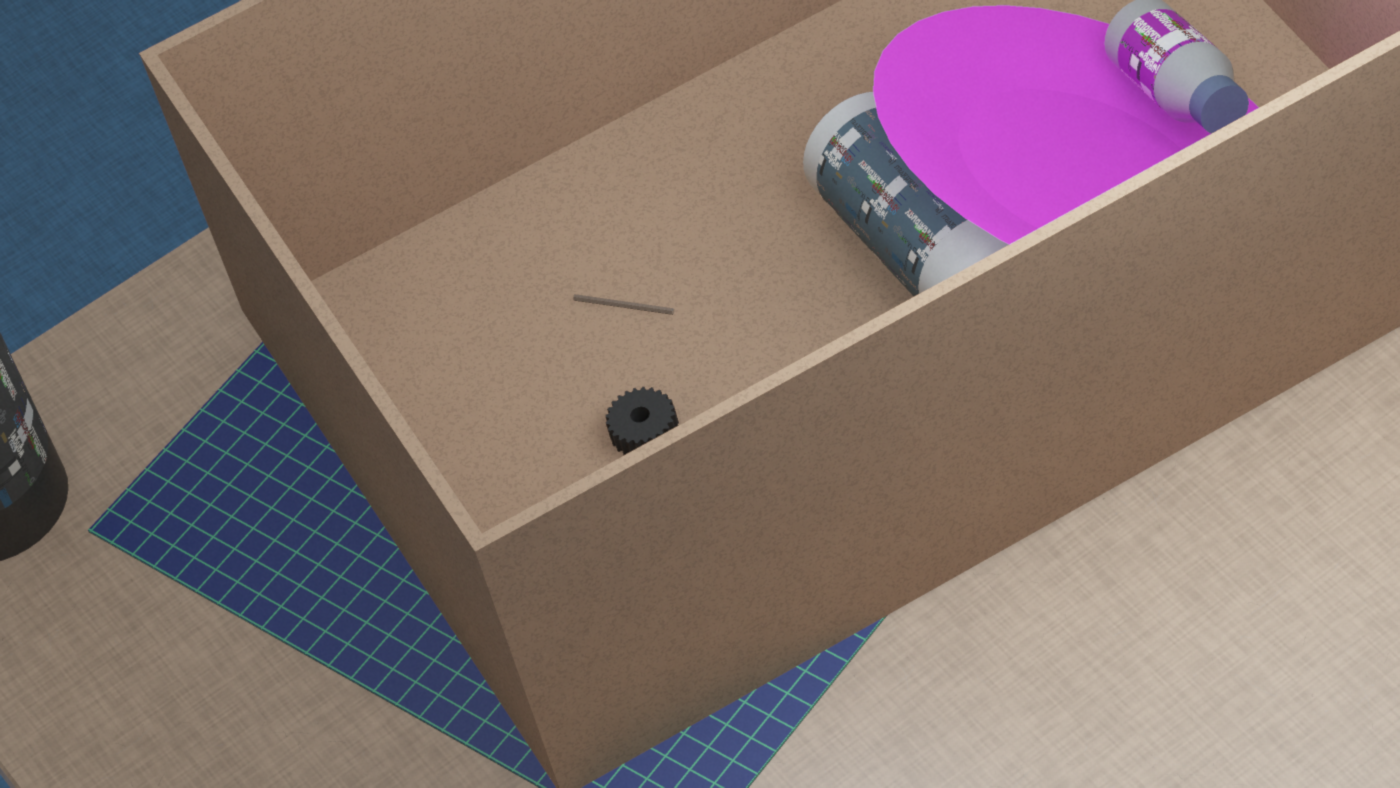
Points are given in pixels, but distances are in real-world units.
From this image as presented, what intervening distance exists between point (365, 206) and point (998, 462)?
1.431ft

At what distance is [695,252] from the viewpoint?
2.356 meters

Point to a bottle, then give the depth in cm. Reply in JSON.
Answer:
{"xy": [1175, 65], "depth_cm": 228.3}

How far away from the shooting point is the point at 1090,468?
2.189 meters

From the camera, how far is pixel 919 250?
2.238 meters

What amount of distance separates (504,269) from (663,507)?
37.8cm

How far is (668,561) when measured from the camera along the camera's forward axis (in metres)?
2.060

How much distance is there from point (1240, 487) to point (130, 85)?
1571mm

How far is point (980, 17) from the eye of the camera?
234.4 cm

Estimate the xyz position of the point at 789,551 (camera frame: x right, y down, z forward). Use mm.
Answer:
(45, 79, 2105)

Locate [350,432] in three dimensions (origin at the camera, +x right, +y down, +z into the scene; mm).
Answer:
(-184, 20, 2201)

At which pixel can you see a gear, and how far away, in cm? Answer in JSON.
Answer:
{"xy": [639, 418], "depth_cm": 228.4}

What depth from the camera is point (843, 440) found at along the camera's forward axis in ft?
6.776

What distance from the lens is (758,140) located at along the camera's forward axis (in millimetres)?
2400

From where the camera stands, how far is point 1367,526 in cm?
217.3

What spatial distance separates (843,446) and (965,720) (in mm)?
172

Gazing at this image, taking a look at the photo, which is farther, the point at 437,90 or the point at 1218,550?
the point at 437,90

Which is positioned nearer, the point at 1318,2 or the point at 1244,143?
the point at 1244,143

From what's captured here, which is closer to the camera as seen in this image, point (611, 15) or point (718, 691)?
point (718, 691)
